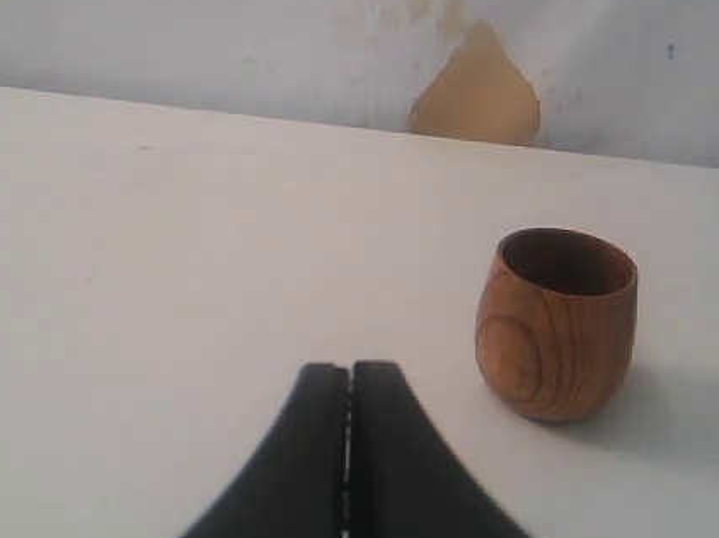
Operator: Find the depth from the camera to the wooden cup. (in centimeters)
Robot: 30.4
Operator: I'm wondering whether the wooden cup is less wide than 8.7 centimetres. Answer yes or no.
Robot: Yes.
